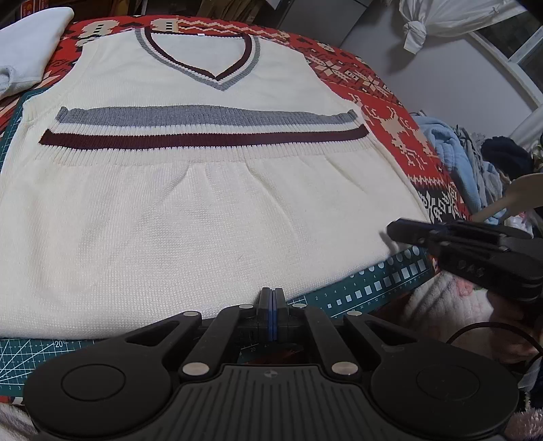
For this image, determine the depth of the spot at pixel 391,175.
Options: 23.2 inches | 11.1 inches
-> 11.1 inches
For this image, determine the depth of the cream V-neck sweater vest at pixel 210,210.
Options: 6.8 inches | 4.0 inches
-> 6.8 inches
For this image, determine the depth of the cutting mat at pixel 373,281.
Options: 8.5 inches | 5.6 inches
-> 8.5 inches
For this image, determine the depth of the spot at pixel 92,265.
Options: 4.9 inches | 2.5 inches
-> 4.9 inches
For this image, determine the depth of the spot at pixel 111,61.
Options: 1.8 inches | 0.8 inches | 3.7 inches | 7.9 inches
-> 7.9 inches
